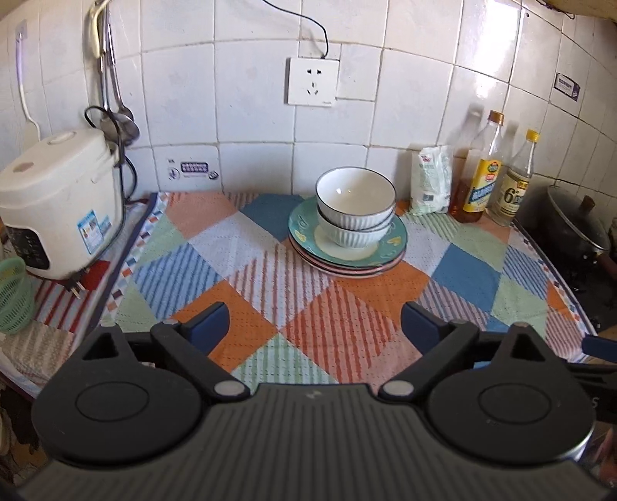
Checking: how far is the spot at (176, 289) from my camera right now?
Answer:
40.5cm
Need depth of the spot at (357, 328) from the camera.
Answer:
37.9cm
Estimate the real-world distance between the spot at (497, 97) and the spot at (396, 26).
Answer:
27.9cm
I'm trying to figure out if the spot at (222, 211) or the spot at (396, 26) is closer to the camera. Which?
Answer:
the spot at (396, 26)
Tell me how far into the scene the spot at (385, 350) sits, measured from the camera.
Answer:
35.3cm
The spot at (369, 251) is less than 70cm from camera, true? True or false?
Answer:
true
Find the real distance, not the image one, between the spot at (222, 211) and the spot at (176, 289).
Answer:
20.7cm
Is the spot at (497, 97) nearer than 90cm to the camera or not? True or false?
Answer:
true
